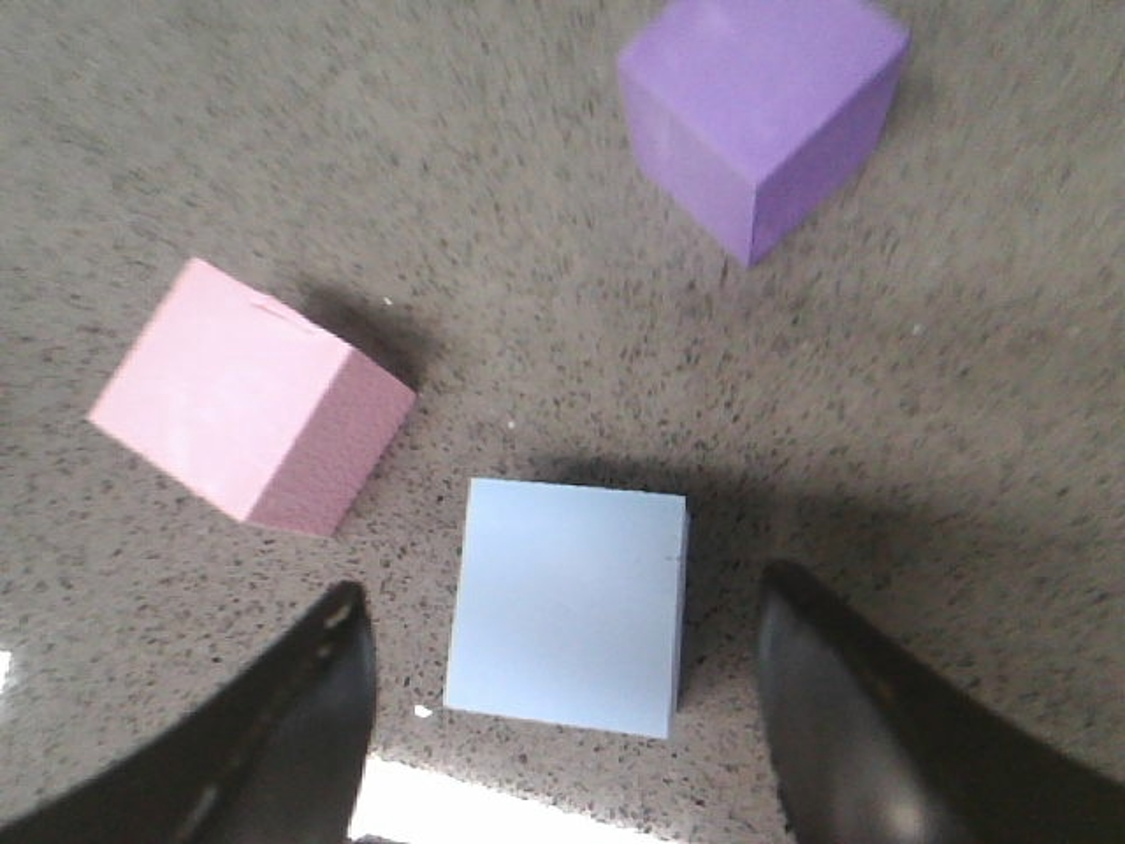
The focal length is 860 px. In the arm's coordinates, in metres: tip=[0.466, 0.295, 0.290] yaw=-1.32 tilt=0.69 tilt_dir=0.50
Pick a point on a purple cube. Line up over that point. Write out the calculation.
Purple cube: pixel (756, 97)
Where the gripper would land: (663, 653)
Gap right in the picture ≈ 0.036 m
Gap up in the picture ≈ 0.152 m
Picture right, in the arm's axes = (cos(yaw), sin(yaw)) = (cos(-1.32), sin(-1.32)) = (0.248, -0.969)
Picture up, in the arm's axes = (-sin(yaw), cos(yaw)) = (0.969, 0.248)
Move = gap right × picture right + gap up × picture up = 0.036 × (0.248, -0.969) + 0.152 × (0.969, 0.248) = (0.156, 0.003) m
Target = tip + move = (0.466, 0.295) + (0.156, 0.003) = (0.622, 0.298) m
Length of the move = √(0.156² + 0.003²) = 0.156 m
Lined up to begin with (within 0.02 m)? 0.156 ≥ 0.02, so no
